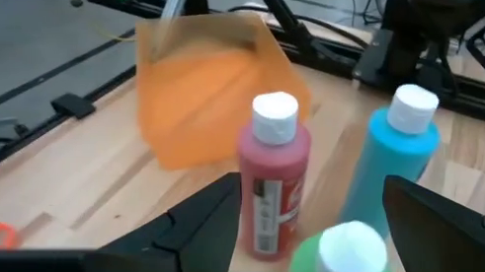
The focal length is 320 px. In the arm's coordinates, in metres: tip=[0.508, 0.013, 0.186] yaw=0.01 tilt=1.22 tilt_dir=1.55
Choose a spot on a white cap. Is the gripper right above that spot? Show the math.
White cap: at (353, 247)
Going straight down, the gripper lands at: (298, 267)
Gap right in the image ≈ 0.019 m
Gap up in the image ≈ -0.004 m
Image right, in the arm's axes = (cos(yaw), sin(yaw)) = (cos(0.01), sin(0.01)) = (1.000, 0.010)
Image up, in the arm's axes = (-sin(yaw), cos(yaw)) = (-0.010, 1.000)
Move = gap right × image right + gap up × image up = 0.019 × (1.000, 0.010) + (-0.004) × (-0.010, 1.000) = (0.019, -0.004) m
Goal = tip + move = (0.508, 0.013) + (0.019, -0.004) = (0.527, 0.009) m
Length of the move = √(0.019² + (-0.004)²) = 0.019 m
Lined up (within 0.02 m)? 0.019 < 0.02, so yes
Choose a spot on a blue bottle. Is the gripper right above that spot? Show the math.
Blue bottle: at (403, 134)
Going straight down, the gripper lands at: (298, 267)
Gap right in the image ≈ 0.074 m
Gap up in the image ≈ 0.093 m
Image right, in the arm's axes = (cos(yaw), sin(yaw)) = (cos(0.01), sin(0.01)) = (1.000, 0.010)
Image up, in the arm's axes = (-sin(yaw), cos(yaw)) = (-0.010, 1.000)
Move = gap right × image right + gap up × image up = 0.074 × (1.000, 0.010) + 0.093 × (-0.010, 1.000) = (0.073, 0.094) m
Goal = tip + move = (0.508, 0.013) + (0.073, 0.094) = (0.581, 0.107) m
Length of the move = √(0.073² + 0.094²) = 0.119 m
Lined up (within 0.02 m)? 0.119 ≥ 0.02, so no
